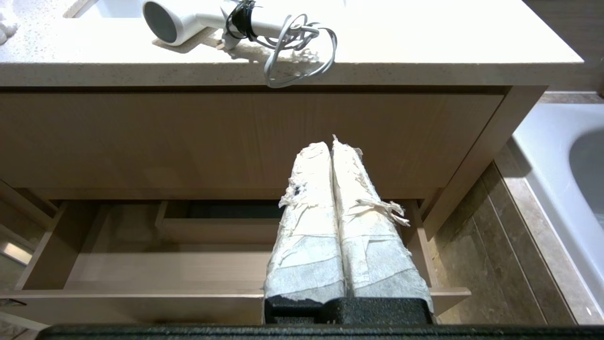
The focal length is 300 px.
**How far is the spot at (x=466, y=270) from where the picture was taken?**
76.5 cm

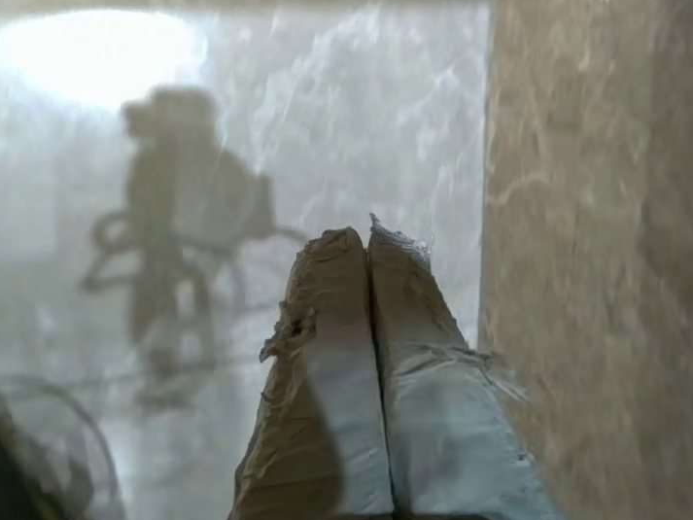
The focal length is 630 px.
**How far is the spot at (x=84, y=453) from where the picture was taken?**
61.4 cm

